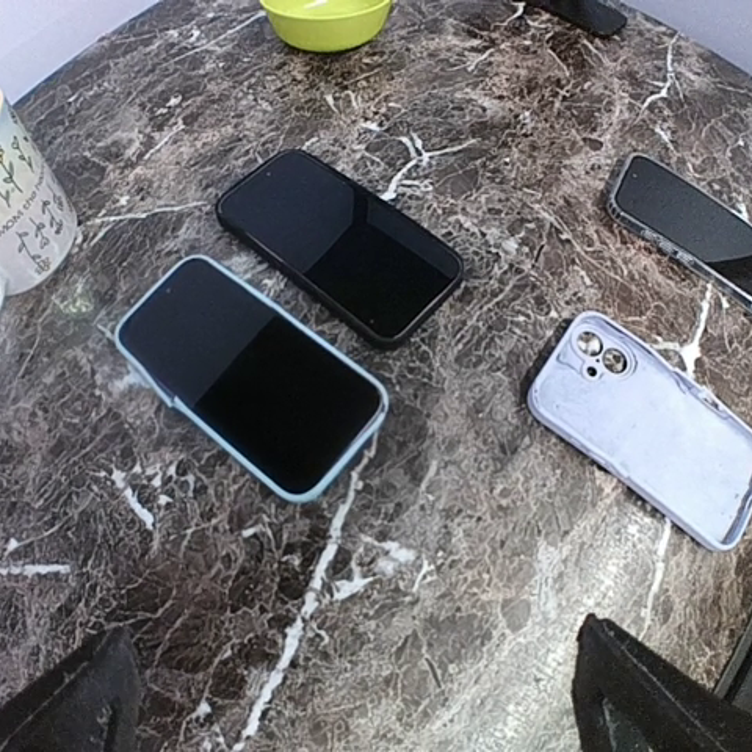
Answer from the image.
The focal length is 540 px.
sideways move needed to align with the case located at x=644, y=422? 0.163 m to the right
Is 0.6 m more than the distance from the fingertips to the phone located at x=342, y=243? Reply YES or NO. YES
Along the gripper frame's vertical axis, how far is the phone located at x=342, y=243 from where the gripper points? 0.034 m up
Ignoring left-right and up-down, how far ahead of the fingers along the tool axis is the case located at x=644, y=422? 0.172 m
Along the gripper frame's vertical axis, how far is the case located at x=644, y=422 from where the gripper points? 0.043 m down
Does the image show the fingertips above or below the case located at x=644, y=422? below
